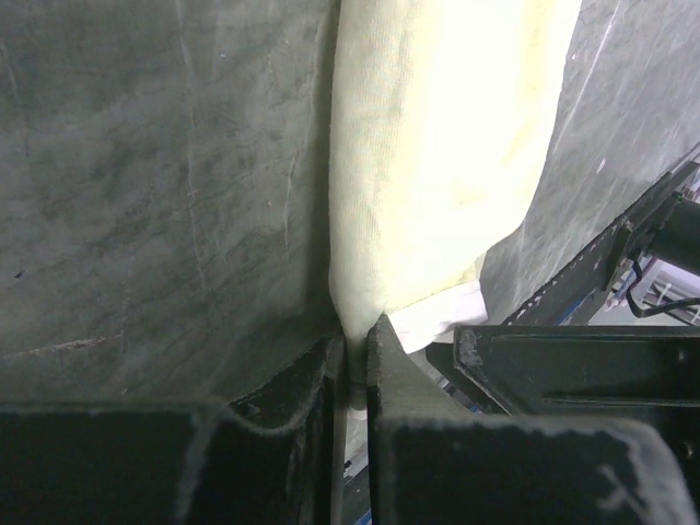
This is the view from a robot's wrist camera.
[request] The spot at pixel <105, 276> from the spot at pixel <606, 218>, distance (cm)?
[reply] That's roughly 34.2 centimeters.
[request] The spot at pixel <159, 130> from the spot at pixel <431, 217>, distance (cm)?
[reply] That's roughly 8.0 centimeters.
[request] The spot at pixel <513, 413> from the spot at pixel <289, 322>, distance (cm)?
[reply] That's roughly 8.1 centimeters.
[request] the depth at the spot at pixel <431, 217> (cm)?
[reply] Depth: 13.9 centimeters.
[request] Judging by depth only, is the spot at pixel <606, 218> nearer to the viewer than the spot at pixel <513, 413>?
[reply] Nope
